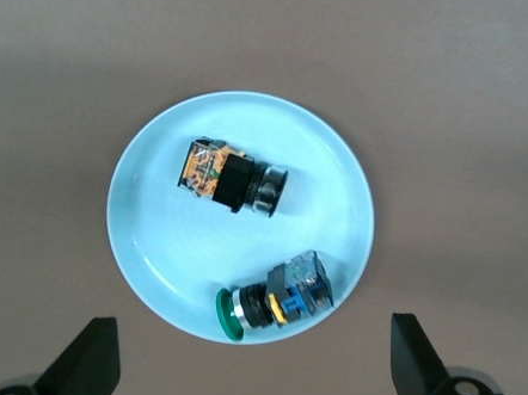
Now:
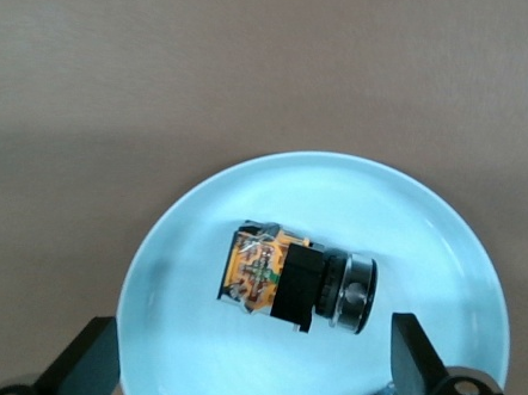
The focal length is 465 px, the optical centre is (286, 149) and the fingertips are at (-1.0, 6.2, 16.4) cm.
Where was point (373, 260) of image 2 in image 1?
[286, 170]
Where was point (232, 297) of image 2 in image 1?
[187, 186]
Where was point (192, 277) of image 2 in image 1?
[161, 171]
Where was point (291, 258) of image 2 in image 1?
[229, 163]
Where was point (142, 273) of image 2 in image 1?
[126, 168]
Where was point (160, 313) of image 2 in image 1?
[138, 195]
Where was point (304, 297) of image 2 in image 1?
[235, 189]
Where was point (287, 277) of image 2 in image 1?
[225, 175]
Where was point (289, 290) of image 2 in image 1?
[226, 184]
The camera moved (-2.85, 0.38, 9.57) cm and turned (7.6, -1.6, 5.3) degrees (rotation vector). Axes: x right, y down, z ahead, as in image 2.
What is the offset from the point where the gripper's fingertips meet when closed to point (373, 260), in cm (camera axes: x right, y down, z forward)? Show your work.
In image 1: (286, 170)
Lens distortion: small
Corrected for the turn = (286, 170) rotated by (-7.6, 1.6, -5.3) degrees = (304, 232)
Parallax in x = 304 - 373 = -69 px
Pixels from centre = 304 - 286 = 18 px
Depth = (focal length × move right - pixels from centre × move ahead) / parallax = (465 × (-2.85) - 18 × 9.57) / (-69) = (-1325.25 - 172.26) / (-69) = -1497.51 / (-69) = 21.7 cm
Right of the camera = (x - centre x) × depth / focal length = (373 - 286) × 21.7 / 465 = 4.1 cm
Down from the camera = (y - centre y) × depth / focal length = (260 - 149) × 21.7 / 465 = 5.2 cm
Offset = (right, down, depth) - fingertips = (4.1, 5.2, 21.7) - (-1.0, 6.2, 16.4) = (5.1, -1.0, 5.3) cm
Between the fingers? no
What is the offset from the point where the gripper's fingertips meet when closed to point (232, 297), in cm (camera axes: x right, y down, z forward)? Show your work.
In image 1: (187, 186)
Lens distortion: small
Corrected for the turn = (187, 186) rotated by (-7.6, 1.6, -5.3) degrees = (205, 257)
Parallax in y = 257 - 297 = -40 px
Pixels from centre = 257 - 149 = 108 px
Depth = (focal length × move down - pixels from centre × move ahead) / parallax = (465 × 0.38 - 108 × 9.57) / (-40) = (176.7 - 1033.56) / (-40) = -856.86 / (-40) = 21.4 cm
Right of the camera = (x - centre x) × depth / focal length = (232 - 286) × 21.4 / 465 = -2.5 cm
Down from the camera = (y - centre y) × depth / focal length = (297 - 149) × 21.4 / 465 = 6.8 cm
Offset = (right, down, depth) - fingertips = (-2.5, 6.8, 21.4) - (-1.0, 6.2, 16.4) = (-1.5, 0.6, 5.0) cm
Between the fingers? no
